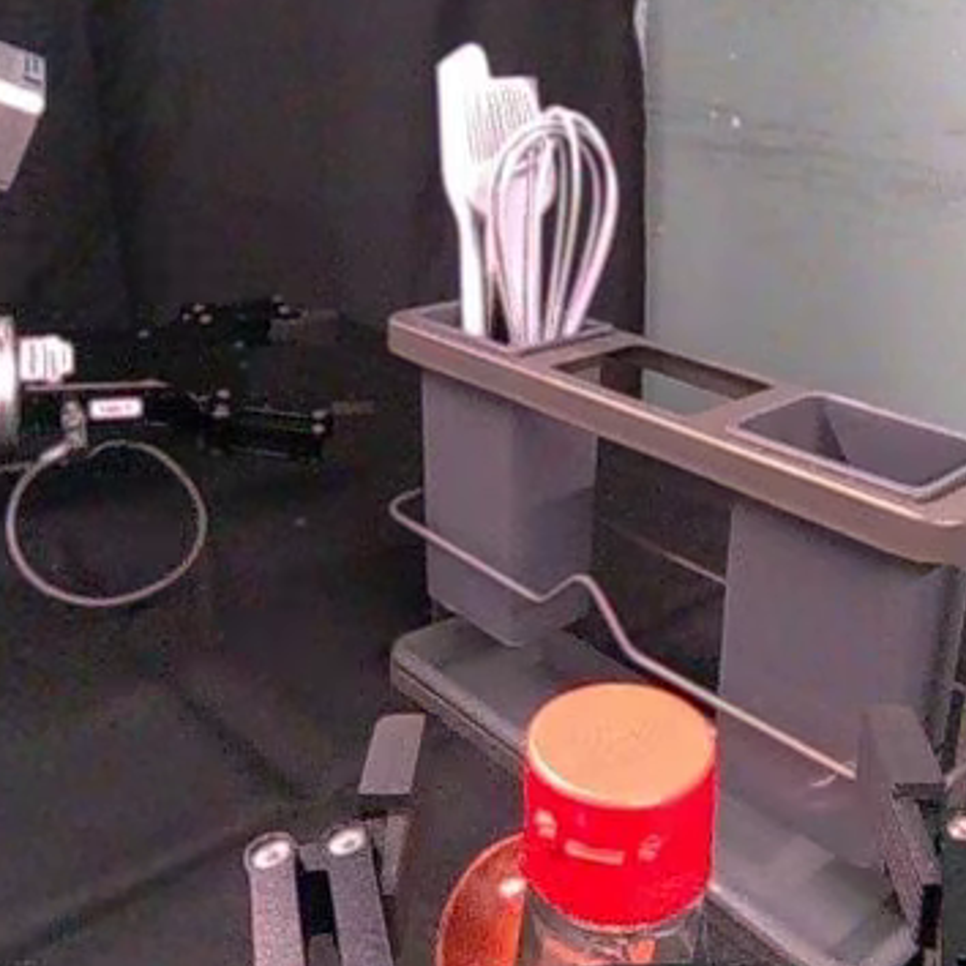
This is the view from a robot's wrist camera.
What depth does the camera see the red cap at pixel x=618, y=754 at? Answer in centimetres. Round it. 16 centimetres
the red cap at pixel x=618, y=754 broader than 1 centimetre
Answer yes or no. Yes
